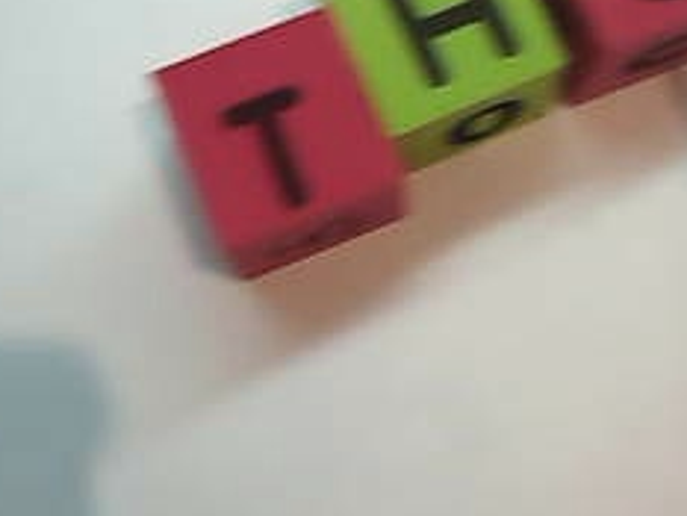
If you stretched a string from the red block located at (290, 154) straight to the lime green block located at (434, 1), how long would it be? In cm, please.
5.5 centimetres
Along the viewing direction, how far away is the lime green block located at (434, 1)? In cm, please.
34.4 centimetres
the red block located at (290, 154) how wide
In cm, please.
4.8 centimetres
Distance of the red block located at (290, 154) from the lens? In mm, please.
333 millimetres
